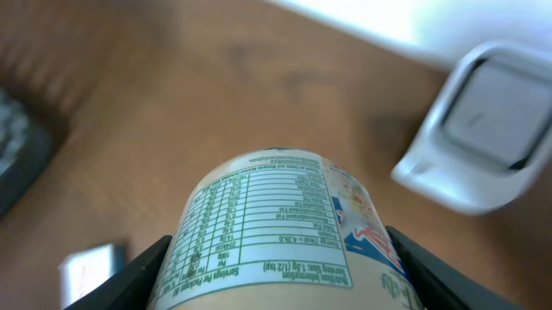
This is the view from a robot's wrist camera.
the white scanner near 483,129 → the can near 276,216 length: 0.241 meters.
pixel 131,253 → pixel 410,125 length: 0.346 meters.
pixel 68,152 → pixel 185,253 length: 0.386 meters.
pixel 508,245 → pixel 120,64 length: 0.511 meters.
the can near 276,216 camera depth: 0.066 meters.
pixel 68,152 z-depth: 0.363 meters.
the white scanner near 483,129 vs pixel 508,245 nearer camera: The white scanner near 483,129.
